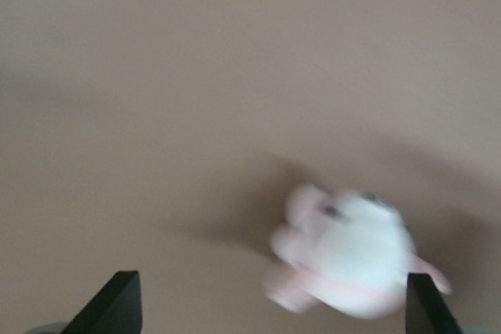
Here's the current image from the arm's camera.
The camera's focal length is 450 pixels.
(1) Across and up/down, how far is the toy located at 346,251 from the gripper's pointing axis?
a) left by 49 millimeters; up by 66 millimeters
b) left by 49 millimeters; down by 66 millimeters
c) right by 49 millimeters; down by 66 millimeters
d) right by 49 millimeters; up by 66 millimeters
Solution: c
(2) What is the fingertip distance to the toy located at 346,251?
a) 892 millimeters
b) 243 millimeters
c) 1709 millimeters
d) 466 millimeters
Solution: b
